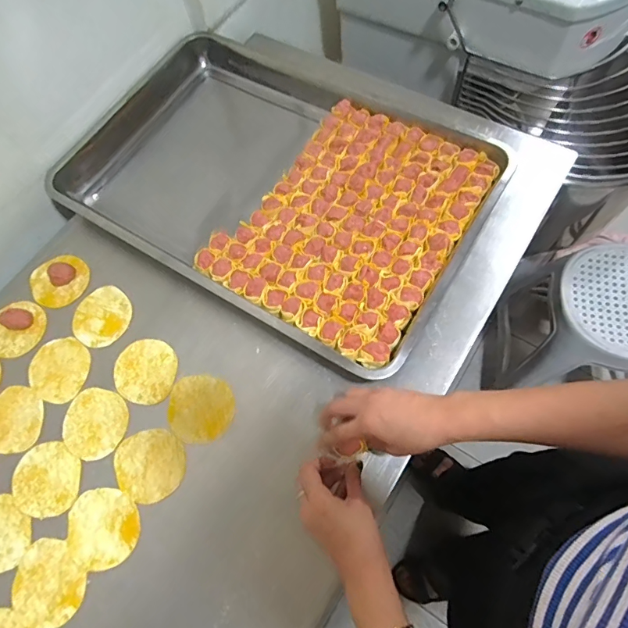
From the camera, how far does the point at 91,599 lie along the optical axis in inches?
18.42

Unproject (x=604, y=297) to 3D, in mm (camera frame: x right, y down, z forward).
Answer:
(609, -34, 915)

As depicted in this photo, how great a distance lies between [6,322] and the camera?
593 millimetres

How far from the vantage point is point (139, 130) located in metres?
0.747

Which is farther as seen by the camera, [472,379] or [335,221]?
[472,379]

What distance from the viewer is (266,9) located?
2.823 feet

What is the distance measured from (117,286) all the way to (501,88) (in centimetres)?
76.7

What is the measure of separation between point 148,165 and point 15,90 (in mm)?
202

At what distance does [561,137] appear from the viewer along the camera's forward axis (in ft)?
2.700

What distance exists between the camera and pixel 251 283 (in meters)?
0.569

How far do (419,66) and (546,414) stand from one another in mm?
809

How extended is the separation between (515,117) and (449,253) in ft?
1.596

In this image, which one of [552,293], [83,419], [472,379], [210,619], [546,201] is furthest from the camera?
[472,379]

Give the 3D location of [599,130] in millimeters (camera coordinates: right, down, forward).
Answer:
(519, -333, 795)

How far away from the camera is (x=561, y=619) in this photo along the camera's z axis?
274 mm

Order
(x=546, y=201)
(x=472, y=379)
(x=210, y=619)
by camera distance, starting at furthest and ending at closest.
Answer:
1. (x=472, y=379)
2. (x=546, y=201)
3. (x=210, y=619)

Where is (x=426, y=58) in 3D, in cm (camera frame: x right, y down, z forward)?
(22.7, -51.7, 88.4)

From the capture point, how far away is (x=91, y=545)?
1.614ft

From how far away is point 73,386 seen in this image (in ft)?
1.853

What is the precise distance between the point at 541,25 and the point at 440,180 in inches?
13.82

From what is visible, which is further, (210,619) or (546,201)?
(546,201)

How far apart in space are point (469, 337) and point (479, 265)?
11.1 cm

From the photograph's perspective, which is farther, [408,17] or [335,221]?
[408,17]
